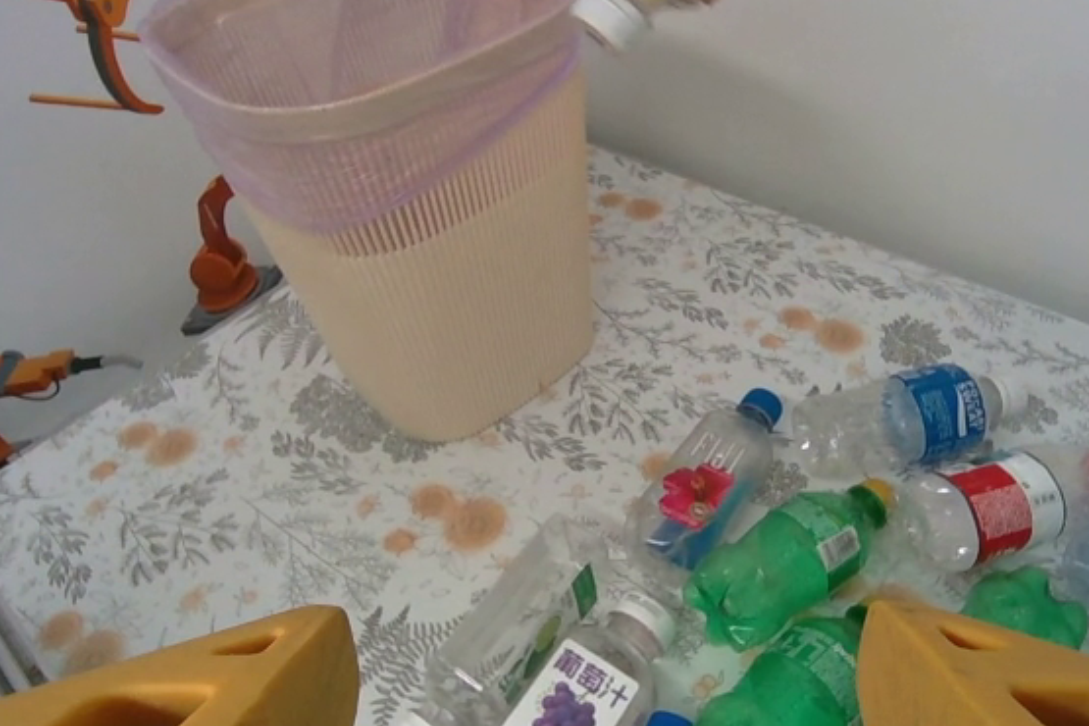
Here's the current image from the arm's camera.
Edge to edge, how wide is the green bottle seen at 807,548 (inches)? 2
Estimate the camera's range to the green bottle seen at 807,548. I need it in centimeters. 46
